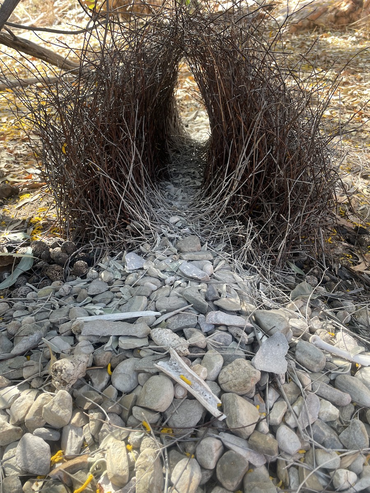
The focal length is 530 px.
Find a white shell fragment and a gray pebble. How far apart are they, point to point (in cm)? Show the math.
White shell fragment: pixel (191, 383), depth ≈ 58.9 cm
Gray pebble: pixel (114, 328), depth ≈ 65.1 cm
Gap across the image ≈ 10.7 cm
Depth gap = 65.1 - 58.9 = 6.2 cm
Straight-line distance = sqrt(gap across the image^2 + depth gap^2) = sqrt(10.7^2 + 6.2^2) = 12.4 cm
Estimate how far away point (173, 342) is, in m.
0.626
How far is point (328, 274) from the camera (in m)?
0.860
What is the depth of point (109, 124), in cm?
80.6
